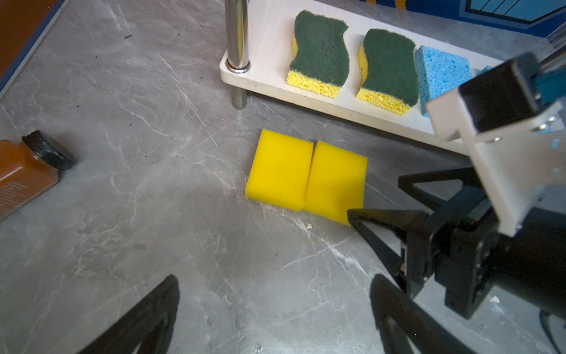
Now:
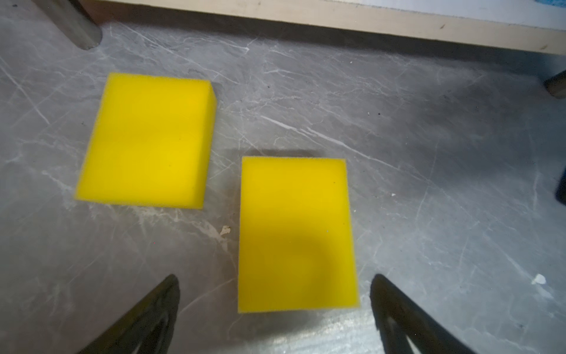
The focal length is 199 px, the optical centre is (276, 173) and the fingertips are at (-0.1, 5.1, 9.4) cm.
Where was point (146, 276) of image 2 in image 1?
[265, 242]
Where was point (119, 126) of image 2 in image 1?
[267, 158]
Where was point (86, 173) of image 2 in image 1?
[251, 179]
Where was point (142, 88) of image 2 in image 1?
[279, 140]
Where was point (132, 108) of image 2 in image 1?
[274, 150]
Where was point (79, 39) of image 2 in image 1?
[236, 103]
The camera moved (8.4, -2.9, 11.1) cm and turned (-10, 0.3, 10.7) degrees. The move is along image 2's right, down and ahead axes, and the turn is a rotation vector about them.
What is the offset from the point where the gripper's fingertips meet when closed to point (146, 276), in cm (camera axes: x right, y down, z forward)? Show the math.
Same point in image 1: (265, 242)
Lens distortion: small
Without the rotation = (265, 242) rotated by (10, -0.3, -10.7) degrees = (274, 206)
Parallax in x = 274 - 146 = 128 px
Pixels from centre = 274 - 276 = -2 px
Depth = (focal length * move right - pixels from centre * move ahead) / parallax = (199 * 8.4 - (-2) * 11.1) / 128 = (1671.6 - (-22.2)) / 128 = 1693.8 / 128 = 13.2 cm
Right of the camera ~ -8.7 cm
Down from the camera ~ 6.4 cm
Offset = (right, down, depth) - fingertips = (-8.7, 6.4, 13.2) - (-0.1, 5.1, 9.4) = (-8.6, 1.3, 3.8) cm
Between the fingers? no
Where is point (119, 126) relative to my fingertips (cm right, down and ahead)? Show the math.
Same point in image 1: (267, 158)
Lens distortion: small
Without the rotation = (267, 158) rotated by (10, -0.3, -10.7) degrees = (260, 125)
Parallax in x = 260 - 119 = 141 px
Pixels from centre = 260 - 276 = -16 px
Depth = (focal length * move right - pixels from centre * move ahead) / parallax = (199 * 8.4 - (-16) * 11.1) / 141 = (1671.6 - (-177.6)) / 141 = 1849.2 / 141 = 13.1 cm
Right of the camera ~ -10.4 cm
Down from the camera ~ -2.9 cm
Offset = (right, down, depth) - fingertips = (-10.4, -2.9, 13.1) - (-0.1, 5.1, 9.4) = (-10.3, -8.0, 3.7) cm
Between the fingers? no
